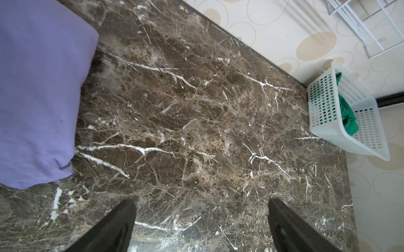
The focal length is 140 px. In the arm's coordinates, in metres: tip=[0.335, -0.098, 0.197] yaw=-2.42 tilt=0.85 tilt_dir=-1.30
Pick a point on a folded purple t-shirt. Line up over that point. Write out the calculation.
Folded purple t-shirt: pixel (39, 98)
Spot straight below the gripper: (154, 182)
Offset right in the picture: about -0.156 m
Offset up in the picture: about 0.103 m
Picture right, in the arm's axes = (cos(yaw), sin(yaw)) = (cos(-2.42), sin(-2.42)) = (-0.751, -0.661)
Picture up, in the arm's axes = (-sin(yaw), cos(yaw)) = (0.661, -0.751)
Move = offset right * picture right + offset up * picture up = -0.156 * (-0.751, -0.661) + 0.103 * (0.661, -0.751) = (0.185, 0.026) m
New position = tip + move = (0.335, -0.098) + (0.185, 0.026) = (0.520, -0.072) m
Length of the move = sqrt(0.185^2 + 0.026^2) = 0.187 m
Lined up before moving (within 0.02 m)? 0.187 >= 0.02, so no
